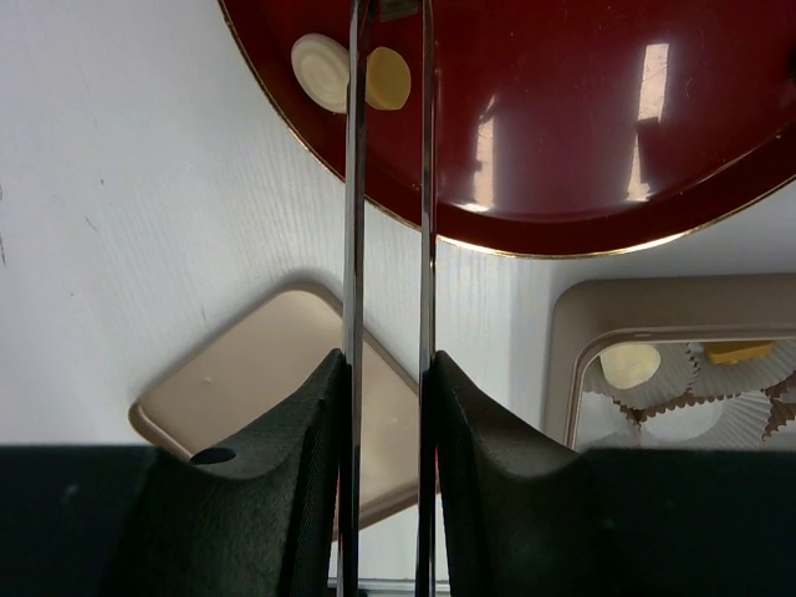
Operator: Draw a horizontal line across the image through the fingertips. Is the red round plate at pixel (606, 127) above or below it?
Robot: above
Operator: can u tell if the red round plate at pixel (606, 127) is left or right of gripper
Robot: right
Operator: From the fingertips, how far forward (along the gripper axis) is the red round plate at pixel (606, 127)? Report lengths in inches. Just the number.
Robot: 5.0
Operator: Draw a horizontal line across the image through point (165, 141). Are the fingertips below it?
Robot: yes
